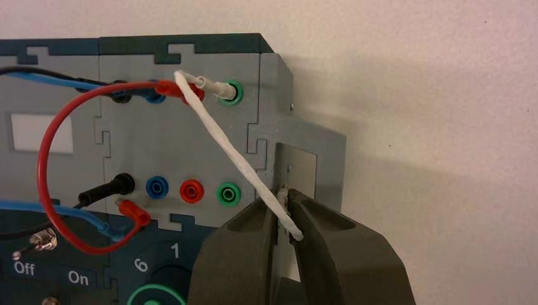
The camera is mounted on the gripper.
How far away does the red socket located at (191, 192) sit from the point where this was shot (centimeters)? About 15.8 centimeters
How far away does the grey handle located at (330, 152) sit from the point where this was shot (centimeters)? About 13.9 centimeters
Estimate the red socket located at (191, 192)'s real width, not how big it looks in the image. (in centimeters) About 1.4 centimeters
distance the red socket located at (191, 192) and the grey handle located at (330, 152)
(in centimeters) About 8.2 centimeters
